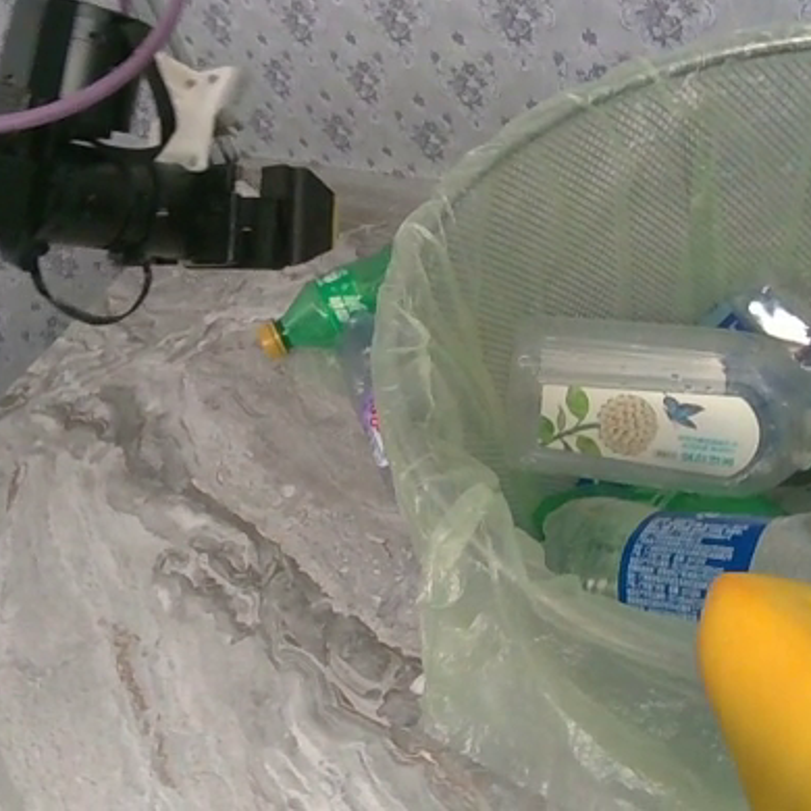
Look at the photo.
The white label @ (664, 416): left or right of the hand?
Right.
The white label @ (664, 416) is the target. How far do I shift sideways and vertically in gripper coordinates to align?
5.5in to the right, then 3.6in down.
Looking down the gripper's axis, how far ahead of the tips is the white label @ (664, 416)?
7.4in.
